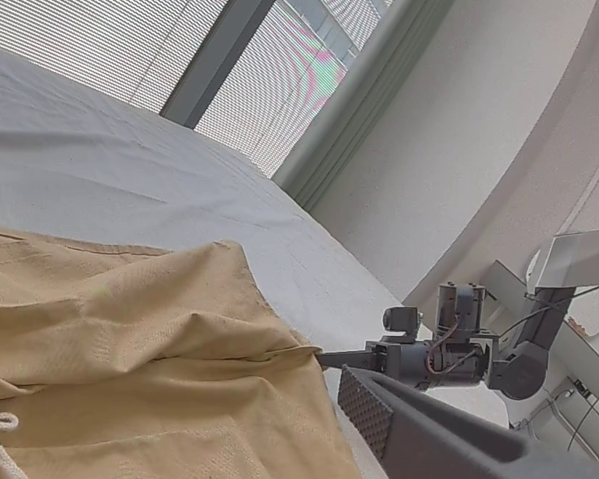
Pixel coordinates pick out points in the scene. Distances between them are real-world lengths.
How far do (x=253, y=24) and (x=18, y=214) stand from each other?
4.277 feet

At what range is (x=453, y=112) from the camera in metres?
2.074

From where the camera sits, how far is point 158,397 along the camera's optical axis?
10.68 inches

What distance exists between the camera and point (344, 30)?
5.772ft

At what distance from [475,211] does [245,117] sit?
50.21 inches

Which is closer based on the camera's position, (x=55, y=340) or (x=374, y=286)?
(x=55, y=340)

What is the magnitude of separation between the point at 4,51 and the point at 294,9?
1.188 m

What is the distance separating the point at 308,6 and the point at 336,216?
3.880ft

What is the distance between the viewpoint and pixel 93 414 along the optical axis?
0.220 metres

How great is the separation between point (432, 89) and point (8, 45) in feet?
6.942

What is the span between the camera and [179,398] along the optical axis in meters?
0.287

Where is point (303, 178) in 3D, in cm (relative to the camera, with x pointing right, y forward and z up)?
(2.8, 206.2, 32.4)

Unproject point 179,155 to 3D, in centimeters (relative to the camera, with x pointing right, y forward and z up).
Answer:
(-31.0, 95.4, 22.5)

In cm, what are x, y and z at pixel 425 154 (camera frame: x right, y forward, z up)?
(71.0, 212.5, 44.5)

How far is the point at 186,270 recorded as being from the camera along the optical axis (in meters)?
0.417

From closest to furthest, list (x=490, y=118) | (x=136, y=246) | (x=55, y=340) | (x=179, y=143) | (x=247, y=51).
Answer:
(x=55, y=340), (x=136, y=246), (x=179, y=143), (x=247, y=51), (x=490, y=118)

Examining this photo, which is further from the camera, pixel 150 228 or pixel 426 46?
pixel 426 46

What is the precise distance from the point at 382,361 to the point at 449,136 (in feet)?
6.253

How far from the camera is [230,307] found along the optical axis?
430 mm

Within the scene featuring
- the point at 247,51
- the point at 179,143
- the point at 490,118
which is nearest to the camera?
the point at 179,143

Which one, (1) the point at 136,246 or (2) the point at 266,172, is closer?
(1) the point at 136,246

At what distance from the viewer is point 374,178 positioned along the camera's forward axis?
87.86 inches

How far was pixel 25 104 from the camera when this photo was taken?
527mm
